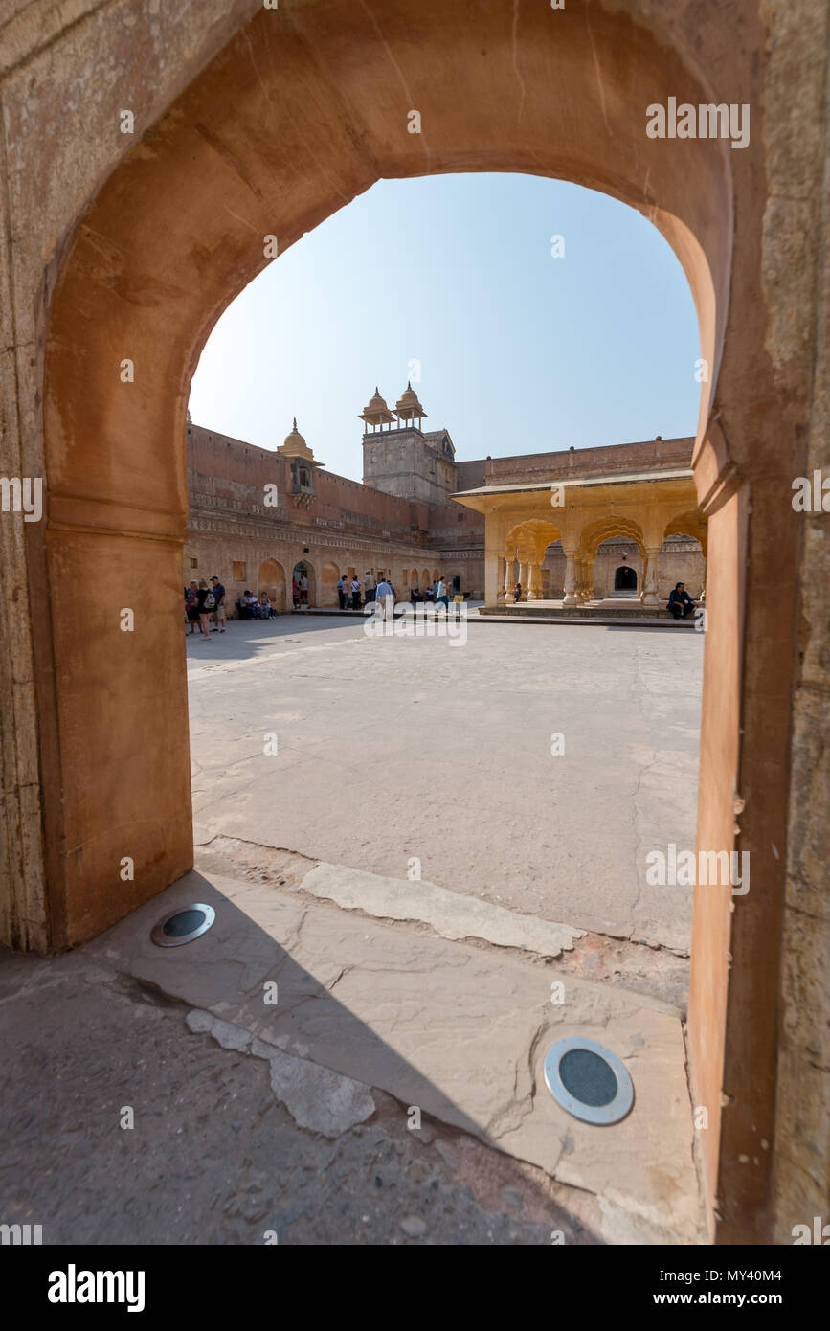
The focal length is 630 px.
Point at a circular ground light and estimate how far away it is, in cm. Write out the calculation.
Position in the image: (588, 1081)
Endpoints: (550, 1047), (625, 1115)
Size in the image = √((625 − 550)² + (1115 − 1047)²) = 101 px
Real size ≈ 24.0 cm
Distance from the camera = focal length × real size / size in the image = 630 × 24.0 / 101 = 149.7 cm
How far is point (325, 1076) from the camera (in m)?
1.492
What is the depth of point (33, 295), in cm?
161.4
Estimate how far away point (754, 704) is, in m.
1.372
